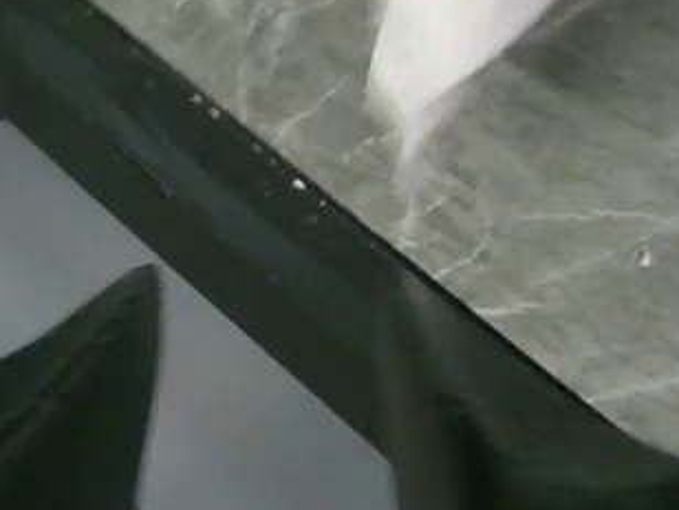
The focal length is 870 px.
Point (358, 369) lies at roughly 41.9 centimetres from the camera.
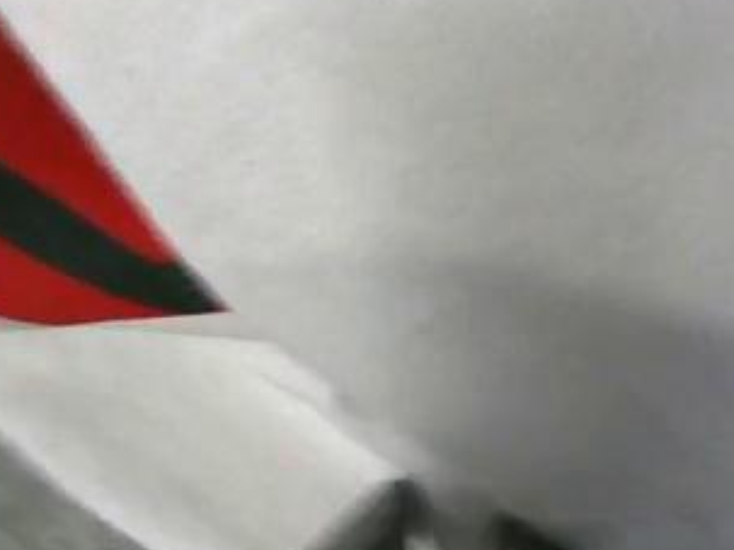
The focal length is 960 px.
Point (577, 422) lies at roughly 12.8 centimetres from the camera.
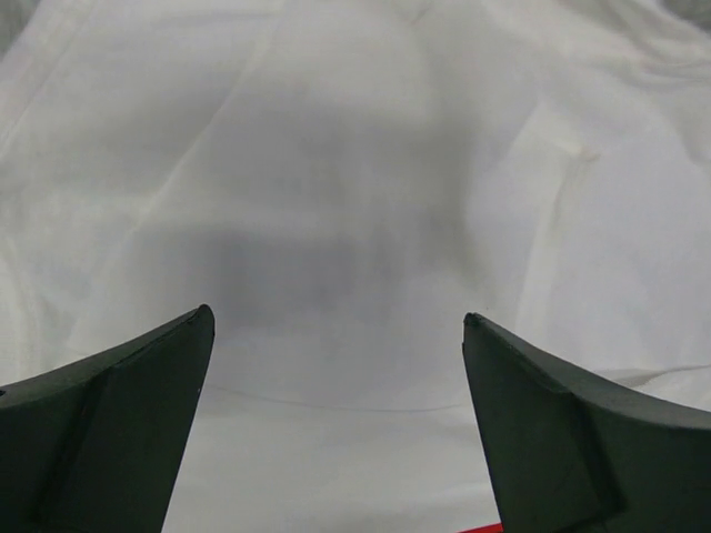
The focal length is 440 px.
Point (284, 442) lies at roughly 21.9 centimetres from the camera.
